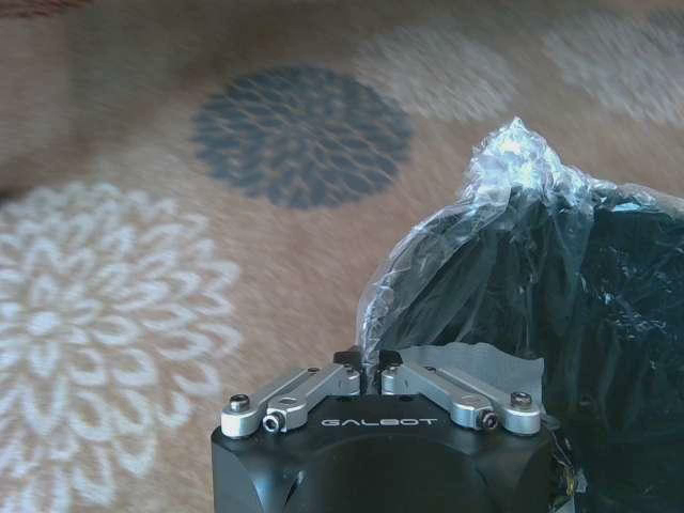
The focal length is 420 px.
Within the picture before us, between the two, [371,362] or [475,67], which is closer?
[371,362]

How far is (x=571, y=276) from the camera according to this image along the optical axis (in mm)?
228

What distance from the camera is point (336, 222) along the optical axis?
24.19 inches

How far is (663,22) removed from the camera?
109.1 cm

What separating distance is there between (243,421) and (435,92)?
2.682 feet

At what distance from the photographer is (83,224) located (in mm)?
572

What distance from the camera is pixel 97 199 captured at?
0.597 metres

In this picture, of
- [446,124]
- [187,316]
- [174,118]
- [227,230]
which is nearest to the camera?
[187,316]

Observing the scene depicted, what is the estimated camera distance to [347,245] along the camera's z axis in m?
0.594

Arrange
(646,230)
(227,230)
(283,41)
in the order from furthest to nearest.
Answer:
(283,41) → (227,230) → (646,230)

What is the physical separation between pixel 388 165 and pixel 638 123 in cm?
54.0

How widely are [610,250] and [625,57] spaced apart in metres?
1.020

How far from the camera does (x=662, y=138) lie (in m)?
0.807

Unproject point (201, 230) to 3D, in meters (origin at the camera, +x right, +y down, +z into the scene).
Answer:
(-0.198, -0.045, 0.585)

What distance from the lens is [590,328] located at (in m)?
0.232

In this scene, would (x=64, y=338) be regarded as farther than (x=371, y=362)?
Yes

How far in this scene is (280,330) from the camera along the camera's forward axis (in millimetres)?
512

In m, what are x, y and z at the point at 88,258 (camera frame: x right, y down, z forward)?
(-0.332, -0.006, 0.543)

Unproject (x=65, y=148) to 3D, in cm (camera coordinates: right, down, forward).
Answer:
(-43.2, -17.9, 64.7)

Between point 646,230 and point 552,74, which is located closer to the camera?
point 646,230

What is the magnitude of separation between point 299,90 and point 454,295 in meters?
0.677

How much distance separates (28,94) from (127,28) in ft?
0.843

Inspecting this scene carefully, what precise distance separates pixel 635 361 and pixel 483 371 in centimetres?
8.3
